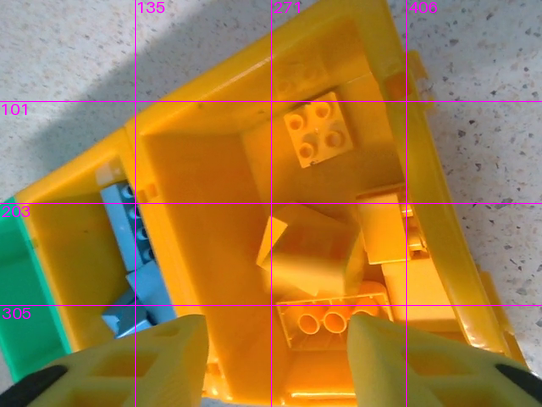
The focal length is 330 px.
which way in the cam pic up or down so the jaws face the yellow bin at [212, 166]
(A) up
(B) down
(A)
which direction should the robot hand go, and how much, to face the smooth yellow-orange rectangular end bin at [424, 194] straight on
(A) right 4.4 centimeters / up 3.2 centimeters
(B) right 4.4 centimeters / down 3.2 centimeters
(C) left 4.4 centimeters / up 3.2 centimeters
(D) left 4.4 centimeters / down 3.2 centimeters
(A)
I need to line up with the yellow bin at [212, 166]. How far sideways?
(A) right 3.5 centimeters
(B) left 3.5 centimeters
(B)
